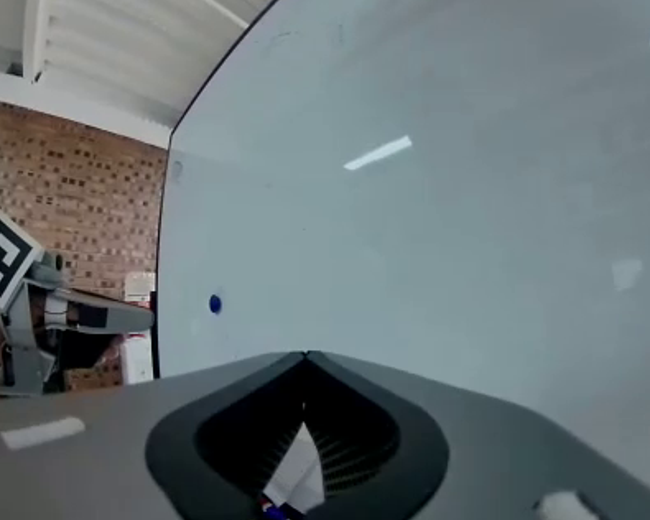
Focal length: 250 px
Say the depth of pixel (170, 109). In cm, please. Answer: 197.9 cm.
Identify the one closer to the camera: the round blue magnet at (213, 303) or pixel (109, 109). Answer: The round blue magnet at (213, 303).
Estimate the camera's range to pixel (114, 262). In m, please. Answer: 1.647 m.
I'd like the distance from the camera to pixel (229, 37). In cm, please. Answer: 139.1 cm.
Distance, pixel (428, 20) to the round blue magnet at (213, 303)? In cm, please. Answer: 47.0 cm.
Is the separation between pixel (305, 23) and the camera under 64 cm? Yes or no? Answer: Yes.
